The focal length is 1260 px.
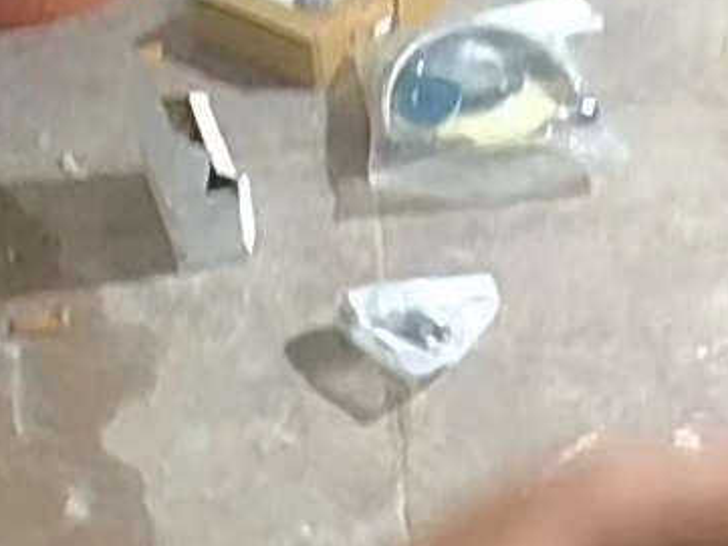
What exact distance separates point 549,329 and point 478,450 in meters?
0.098

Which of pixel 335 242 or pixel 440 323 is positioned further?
pixel 335 242

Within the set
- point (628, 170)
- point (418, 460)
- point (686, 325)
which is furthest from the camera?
point (628, 170)

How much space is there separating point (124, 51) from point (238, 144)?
0.186m

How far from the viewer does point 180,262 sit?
30.99 inches

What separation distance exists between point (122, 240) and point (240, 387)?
0.542ft

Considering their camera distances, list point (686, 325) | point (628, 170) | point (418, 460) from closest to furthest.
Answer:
point (418, 460), point (686, 325), point (628, 170)

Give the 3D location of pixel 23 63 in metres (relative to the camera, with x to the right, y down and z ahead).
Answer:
(-0.270, -0.166, 0.987)

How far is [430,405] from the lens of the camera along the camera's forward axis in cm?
68.5

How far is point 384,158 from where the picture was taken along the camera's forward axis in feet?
2.738

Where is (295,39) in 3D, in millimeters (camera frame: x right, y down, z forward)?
(-52, -175, 948)

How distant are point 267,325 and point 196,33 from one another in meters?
0.330

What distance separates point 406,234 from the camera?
0.798 meters

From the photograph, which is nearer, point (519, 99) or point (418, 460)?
point (418, 460)

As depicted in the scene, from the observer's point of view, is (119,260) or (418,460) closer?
(418,460)

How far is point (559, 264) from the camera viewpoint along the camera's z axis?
769 millimetres

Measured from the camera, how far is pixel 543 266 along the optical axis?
770 mm

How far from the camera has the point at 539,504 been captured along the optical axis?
29.1 cm

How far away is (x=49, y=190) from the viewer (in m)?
0.869

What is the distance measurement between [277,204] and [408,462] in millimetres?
231

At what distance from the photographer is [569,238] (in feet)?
2.595

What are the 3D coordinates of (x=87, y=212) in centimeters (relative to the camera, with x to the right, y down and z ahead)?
(-18.8, -4.1, 85.0)

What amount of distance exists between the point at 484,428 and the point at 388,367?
6.3 cm
